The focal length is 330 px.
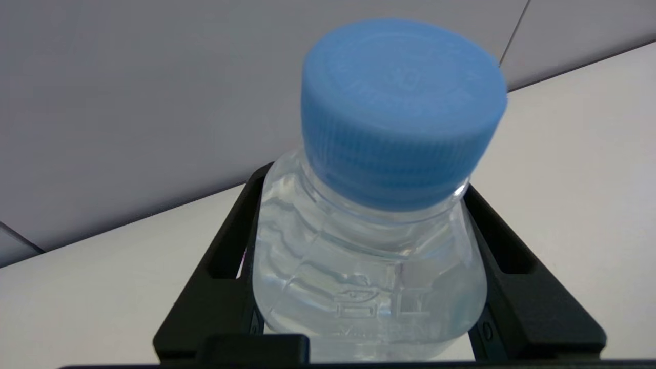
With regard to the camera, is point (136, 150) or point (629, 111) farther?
point (629, 111)

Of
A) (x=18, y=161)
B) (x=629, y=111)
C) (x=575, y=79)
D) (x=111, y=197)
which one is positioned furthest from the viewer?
(x=575, y=79)

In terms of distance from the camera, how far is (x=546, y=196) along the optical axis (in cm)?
26.9

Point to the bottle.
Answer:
(369, 267)

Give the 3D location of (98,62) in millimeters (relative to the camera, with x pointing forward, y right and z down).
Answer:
(164, -118, -64)

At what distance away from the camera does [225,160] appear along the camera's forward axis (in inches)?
9.78

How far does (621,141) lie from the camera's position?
0.31m

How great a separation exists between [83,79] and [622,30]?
521 mm

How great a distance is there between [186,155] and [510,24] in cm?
28.5

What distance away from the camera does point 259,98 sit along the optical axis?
0.732 feet

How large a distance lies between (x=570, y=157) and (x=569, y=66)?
15.3 centimetres

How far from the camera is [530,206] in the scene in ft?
0.86

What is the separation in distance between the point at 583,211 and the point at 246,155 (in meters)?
0.27

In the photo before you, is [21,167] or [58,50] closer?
[58,50]

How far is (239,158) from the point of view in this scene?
0.25 meters

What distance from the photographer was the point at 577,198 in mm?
269

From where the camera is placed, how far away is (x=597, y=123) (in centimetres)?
33.1

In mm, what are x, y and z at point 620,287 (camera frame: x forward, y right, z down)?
(220, 193, 66)
